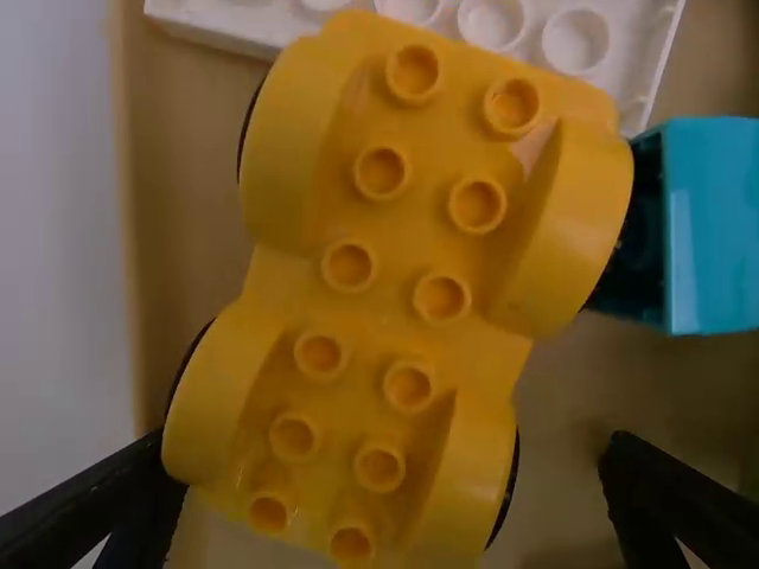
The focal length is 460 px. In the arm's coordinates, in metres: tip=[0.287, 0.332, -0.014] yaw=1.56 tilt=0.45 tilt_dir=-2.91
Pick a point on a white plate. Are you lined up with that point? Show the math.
White plate: pixel (488, 26)
Spot straight below the gripper: (391, 456)
Error right in the picture ≈ 0.019 m
Error up in the picture ≈ 0.084 m
Picture right, in the arm's axes = (cos(yaw), sin(yaw)) = (cos(1.56), sin(1.56)) = (0.011, 1.000)
Picture up, in the arm's axes = (-sin(yaw), cos(yaw)) = (-1.000, 0.011)
Move = error right · picture right + error up · picture up = 0.019 · (0.011, 1.000) + 0.084 · (-1.000, 0.011) = (-0.084, 0.020) m
Target = tip + move = (0.287, 0.332) + (-0.084, 0.020) = (0.203, 0.352) m
Length of the move = √((-0.084)² + 0.020²) = 0.086 m
Lined up (within 0.02 m)? 0.086 ≥ 0.02, so no
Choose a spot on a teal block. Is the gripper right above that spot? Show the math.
Teal block: pixel (713, 225)
Spot straight below the gripper: (391, 456)
Error right in the picture ≈ 0.052 m
Error up in the picture ≈ 0.045 m
Picture right, in the arm's axes = (cos(yaw), sin(yaw)) = (cos(1.56), sin(1.56)) = (0.011, 1.000)
Picture up, in the arm's axes = (-sin(yaw), cos(yaw)) = (-1.000, 0.011)
Move = error right · picture right + error up · picture up = 0.052 · (0.011, 1.000) + 0.045 · (-1.000, 0.011) = (-0.044, 0.052) m
Target = tip + move = (0.287, 0.332) + (-0.044, 0.052) = (0.243, 0.384) m
Length of the move = √((-0.044)² + 0.052²) = 0.068 m
Lined up (within 0.02 m)? 0.068 ≥ 0.02, so no
